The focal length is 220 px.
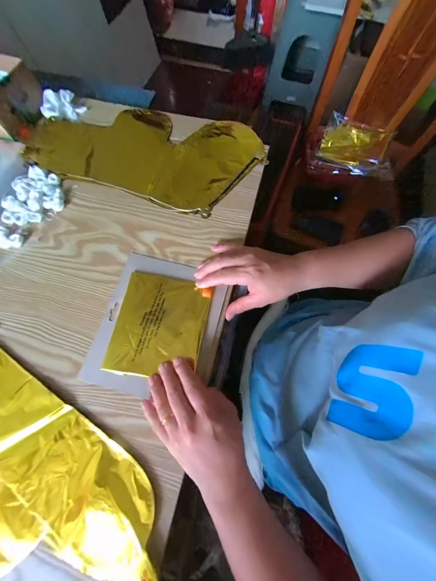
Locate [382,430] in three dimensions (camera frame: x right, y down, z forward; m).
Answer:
(0.124, 0.106, 0.162)

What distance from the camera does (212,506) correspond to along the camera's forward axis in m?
0.215

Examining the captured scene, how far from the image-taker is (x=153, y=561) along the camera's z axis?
0.225 metres

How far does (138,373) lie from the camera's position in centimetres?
28.6

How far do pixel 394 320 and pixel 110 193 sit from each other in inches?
17.72

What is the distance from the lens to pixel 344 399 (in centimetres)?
19.3

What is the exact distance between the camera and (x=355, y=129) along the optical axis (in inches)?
30.26

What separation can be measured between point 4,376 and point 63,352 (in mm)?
79

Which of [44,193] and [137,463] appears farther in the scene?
[44,193]

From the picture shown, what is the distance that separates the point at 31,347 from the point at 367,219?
1.003m

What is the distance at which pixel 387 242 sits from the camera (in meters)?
0.300

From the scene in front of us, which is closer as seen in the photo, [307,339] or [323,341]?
[323,341]

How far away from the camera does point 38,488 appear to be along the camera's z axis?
25.9 cm

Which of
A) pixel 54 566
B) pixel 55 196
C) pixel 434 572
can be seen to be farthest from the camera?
pixel 55 196

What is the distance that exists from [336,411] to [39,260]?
1.491 feet

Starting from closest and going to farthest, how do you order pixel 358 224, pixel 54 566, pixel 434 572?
pixel 434 572 < pixel 54 566 < pixel 358 224

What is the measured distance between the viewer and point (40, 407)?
0.281 m

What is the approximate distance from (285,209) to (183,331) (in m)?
0.735

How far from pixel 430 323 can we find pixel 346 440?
0.116 metres

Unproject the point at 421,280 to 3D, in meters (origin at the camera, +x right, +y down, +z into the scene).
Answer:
(0.218, -0.010, 0.230)

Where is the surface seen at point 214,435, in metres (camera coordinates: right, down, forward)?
(-0.004, 0.148, 0.220)

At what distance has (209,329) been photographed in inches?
12.08

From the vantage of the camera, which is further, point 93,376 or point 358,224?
point 358,224
